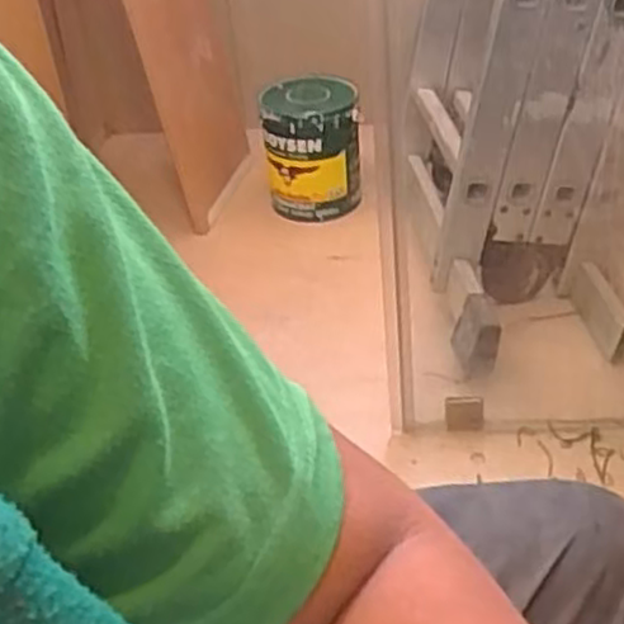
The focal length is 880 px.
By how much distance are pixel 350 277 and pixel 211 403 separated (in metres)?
1.256

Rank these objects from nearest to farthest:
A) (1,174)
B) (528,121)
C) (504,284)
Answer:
(1,174) → (528,121) → (504,284)

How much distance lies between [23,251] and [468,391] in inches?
38.89

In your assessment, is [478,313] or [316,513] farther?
[478,313]

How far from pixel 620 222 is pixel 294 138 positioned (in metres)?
0.566

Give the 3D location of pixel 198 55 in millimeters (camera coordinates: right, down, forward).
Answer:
(-198, -447, 1511)

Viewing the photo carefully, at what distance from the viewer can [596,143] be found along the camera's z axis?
116.0cm

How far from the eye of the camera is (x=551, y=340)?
1255 millimetres

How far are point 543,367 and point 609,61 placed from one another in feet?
1.587

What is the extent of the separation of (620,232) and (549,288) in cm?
15.0

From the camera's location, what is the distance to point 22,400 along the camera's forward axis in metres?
0.205

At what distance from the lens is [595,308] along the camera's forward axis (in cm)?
130.5

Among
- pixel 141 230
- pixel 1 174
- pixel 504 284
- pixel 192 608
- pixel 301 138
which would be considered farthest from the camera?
pixel 301 138

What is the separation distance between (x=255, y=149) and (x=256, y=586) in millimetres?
1665

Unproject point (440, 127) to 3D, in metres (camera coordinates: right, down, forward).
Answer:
(0.205, -0.293, 1.374)

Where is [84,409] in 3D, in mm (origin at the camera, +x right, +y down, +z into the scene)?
(-55, 23, 215)

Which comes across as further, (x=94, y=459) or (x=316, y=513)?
(x=316, y=513)

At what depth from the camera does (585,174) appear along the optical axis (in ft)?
3.903

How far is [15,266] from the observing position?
8.04 inches

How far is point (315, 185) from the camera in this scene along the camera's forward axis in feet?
5.084

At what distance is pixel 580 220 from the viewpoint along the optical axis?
124.2cm

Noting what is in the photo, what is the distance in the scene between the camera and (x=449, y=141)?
1336mm

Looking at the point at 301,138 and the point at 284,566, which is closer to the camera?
the point at 284,566
